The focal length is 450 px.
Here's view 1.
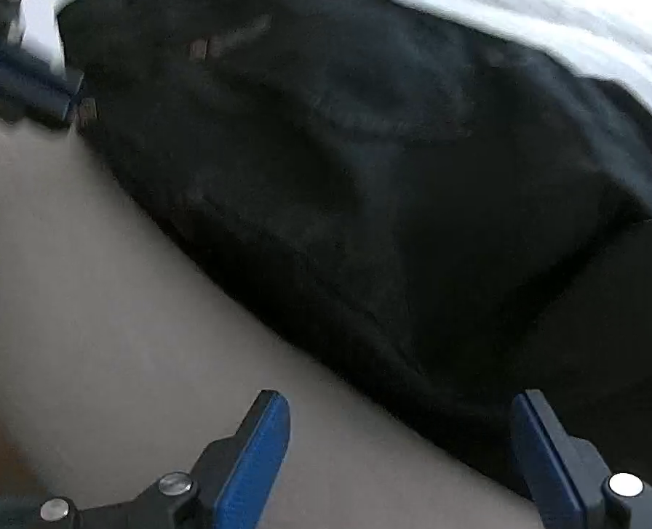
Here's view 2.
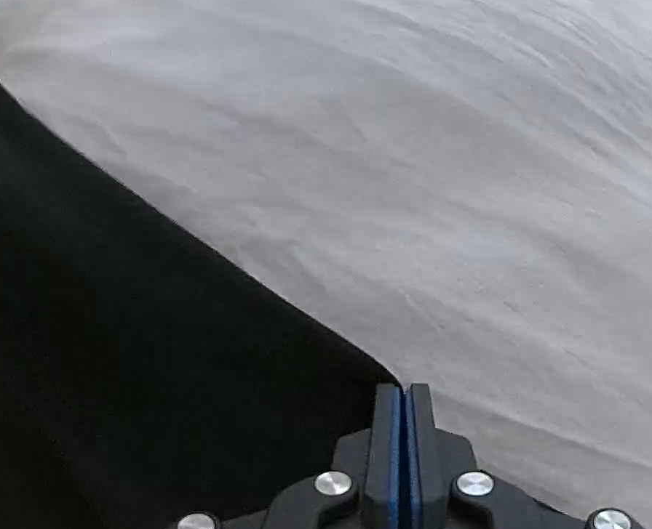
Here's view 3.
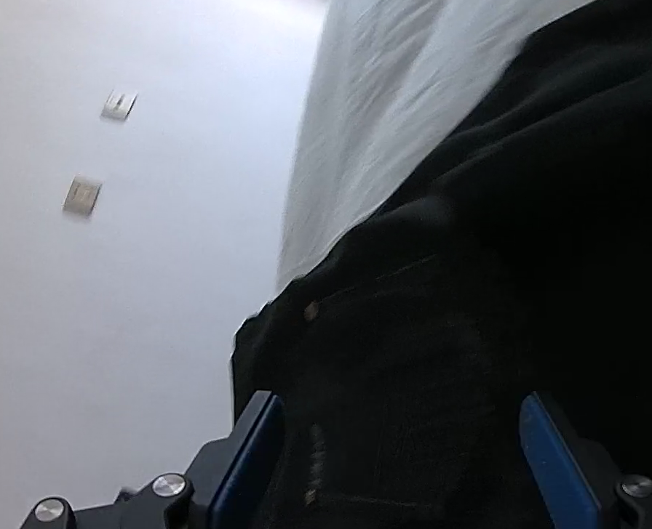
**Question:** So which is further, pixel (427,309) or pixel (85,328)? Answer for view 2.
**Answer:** pixel (427,309)

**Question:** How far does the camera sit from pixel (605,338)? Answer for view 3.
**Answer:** ~11.4 centimeters

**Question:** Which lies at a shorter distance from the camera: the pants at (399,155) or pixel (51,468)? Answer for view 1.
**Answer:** pixel (51,468)

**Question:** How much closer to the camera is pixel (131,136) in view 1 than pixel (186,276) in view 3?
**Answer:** 100.8 centimeters

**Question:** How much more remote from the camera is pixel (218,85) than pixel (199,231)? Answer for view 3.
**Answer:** ~21.7 centimeters

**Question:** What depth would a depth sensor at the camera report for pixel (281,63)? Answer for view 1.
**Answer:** ~25.0 centimeters

